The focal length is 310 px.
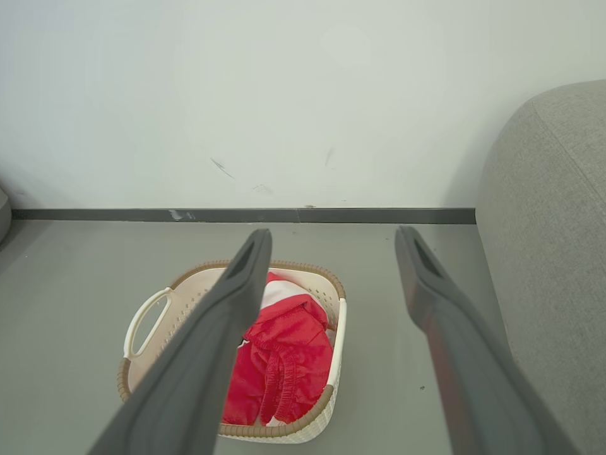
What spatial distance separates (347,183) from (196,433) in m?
0.64

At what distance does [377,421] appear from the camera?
0.45 metres

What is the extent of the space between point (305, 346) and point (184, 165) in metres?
0.52

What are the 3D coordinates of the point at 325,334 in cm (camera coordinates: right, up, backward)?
(3.5, -16.0, -46.7)

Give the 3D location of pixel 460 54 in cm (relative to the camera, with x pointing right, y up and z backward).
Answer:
(23.7, 26.0, -45.0)

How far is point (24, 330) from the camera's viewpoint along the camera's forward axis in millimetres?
709

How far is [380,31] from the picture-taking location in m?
0.46

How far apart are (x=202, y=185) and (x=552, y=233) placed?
2.301ft

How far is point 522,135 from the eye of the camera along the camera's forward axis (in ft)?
1.25

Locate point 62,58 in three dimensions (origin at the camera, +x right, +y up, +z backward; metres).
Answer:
(-0.476, 0.334, -0.612)

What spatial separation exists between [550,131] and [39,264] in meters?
1.17

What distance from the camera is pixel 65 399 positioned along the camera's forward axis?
1.879ft

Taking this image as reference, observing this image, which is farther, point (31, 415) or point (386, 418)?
point (31, 415)

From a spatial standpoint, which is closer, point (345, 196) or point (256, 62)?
point (256, 62)

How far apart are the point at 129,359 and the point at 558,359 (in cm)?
48.8

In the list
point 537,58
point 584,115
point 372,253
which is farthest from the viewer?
point 372,253

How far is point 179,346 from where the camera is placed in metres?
0.07

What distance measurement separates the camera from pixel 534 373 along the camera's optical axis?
0.30 metres

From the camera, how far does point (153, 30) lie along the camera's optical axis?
0.53 metres

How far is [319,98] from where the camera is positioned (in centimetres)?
55.2

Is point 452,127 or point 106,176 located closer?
point 452,127

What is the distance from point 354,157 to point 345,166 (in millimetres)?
29

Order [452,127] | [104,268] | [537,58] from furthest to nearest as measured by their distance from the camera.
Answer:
[104,268] > [452,127] > [537,58]
